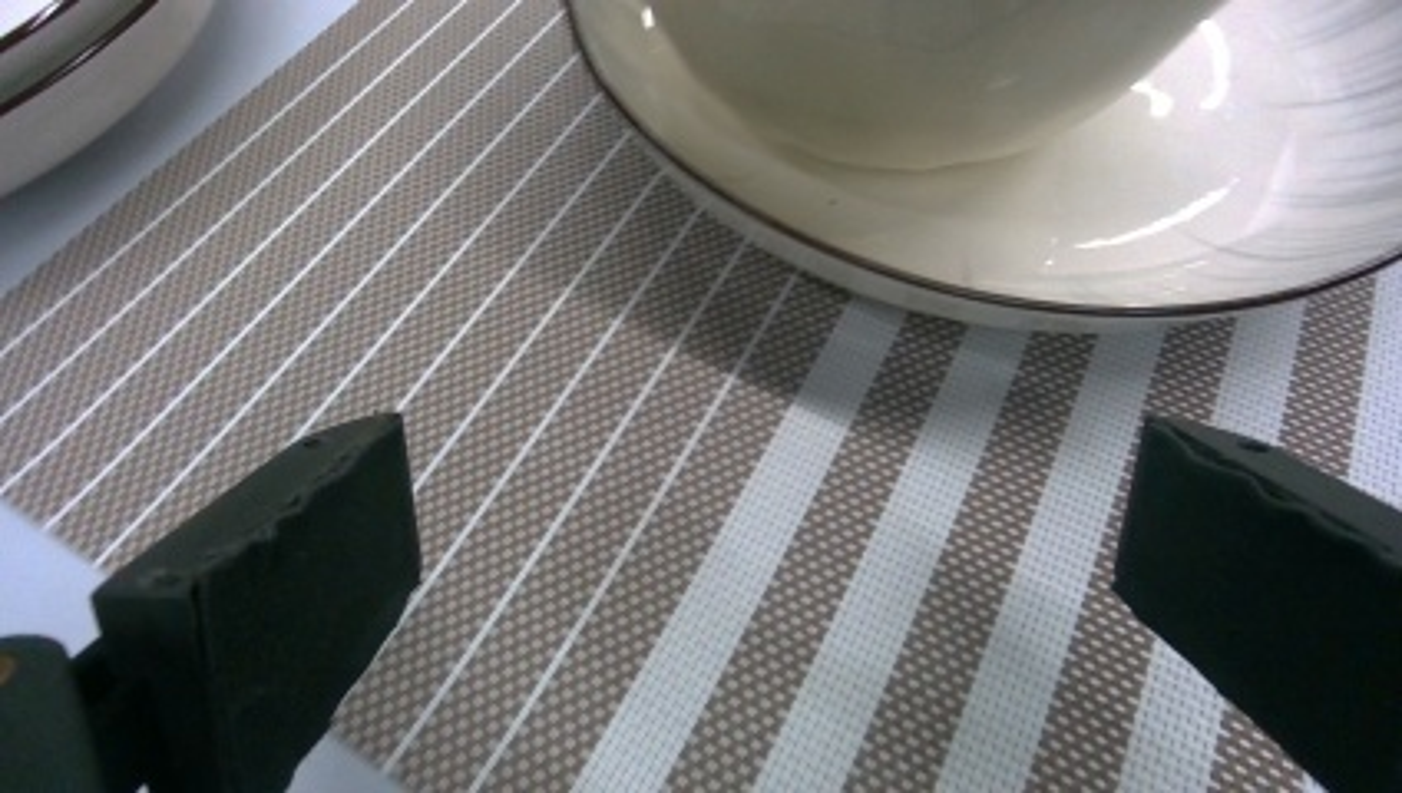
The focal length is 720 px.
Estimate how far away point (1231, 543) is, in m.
0.070
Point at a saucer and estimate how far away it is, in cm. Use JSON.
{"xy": [1208, 206], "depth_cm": 14.0}
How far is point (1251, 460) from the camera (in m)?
0.070
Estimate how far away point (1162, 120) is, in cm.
15.3
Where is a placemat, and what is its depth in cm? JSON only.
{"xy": [772, 484], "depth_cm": 12.4}
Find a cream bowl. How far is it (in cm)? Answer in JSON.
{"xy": [64, 107], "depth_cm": 13.3}
